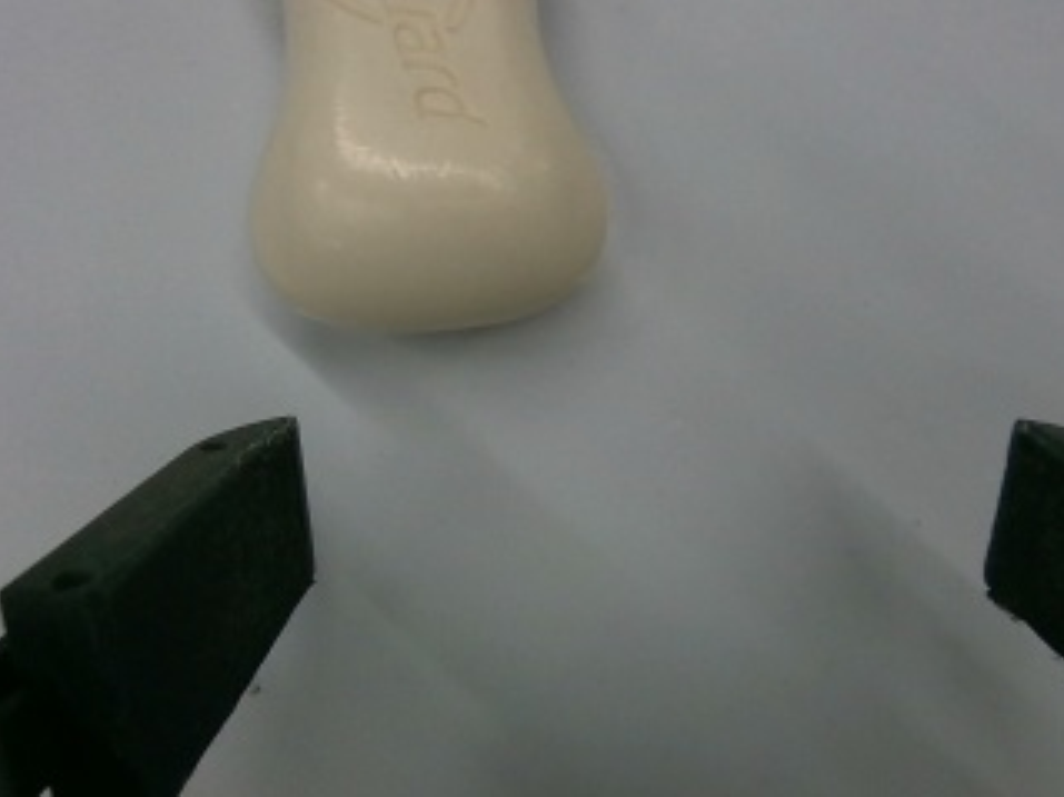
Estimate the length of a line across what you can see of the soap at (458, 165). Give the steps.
True size ≈ 4.8 cm
Edge pixels: (261, 165), (598, 165)
Size in the image = 598 - 261 = 337 px
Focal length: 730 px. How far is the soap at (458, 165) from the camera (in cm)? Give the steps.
Depth = focal length × true size / size in the image = 730 × 4.8 / 337 = 10.4 cm
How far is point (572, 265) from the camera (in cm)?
10.4
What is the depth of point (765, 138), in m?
0.137
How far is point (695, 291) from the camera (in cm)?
12.7
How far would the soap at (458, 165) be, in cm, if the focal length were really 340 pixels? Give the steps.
Depth = focal length × true size / size in the image = 340 × 4.8 / 337 = 4.8 cm
